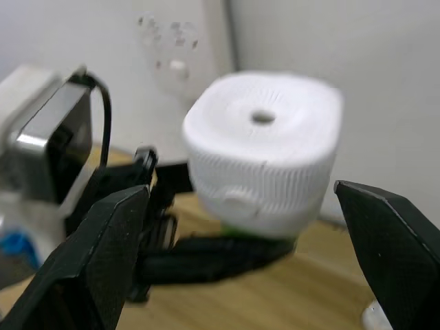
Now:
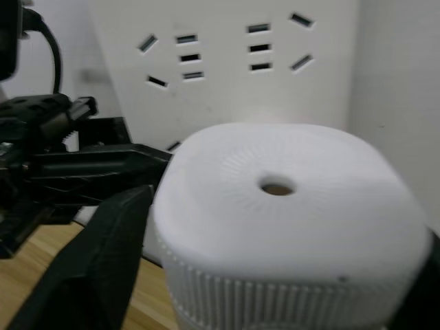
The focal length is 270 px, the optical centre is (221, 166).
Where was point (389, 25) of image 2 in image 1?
out of view
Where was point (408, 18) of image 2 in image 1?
out of view
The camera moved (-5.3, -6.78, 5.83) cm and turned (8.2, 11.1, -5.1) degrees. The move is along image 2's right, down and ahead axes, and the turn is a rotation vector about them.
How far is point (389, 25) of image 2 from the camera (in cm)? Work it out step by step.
In image 1: out of view, so can't triangulate
Depth by eye ≈ 11.2 cm
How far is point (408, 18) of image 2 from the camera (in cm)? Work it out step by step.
In image 1: out of view, so can't triangulate
Depth by eye ≈ 11.0 cm
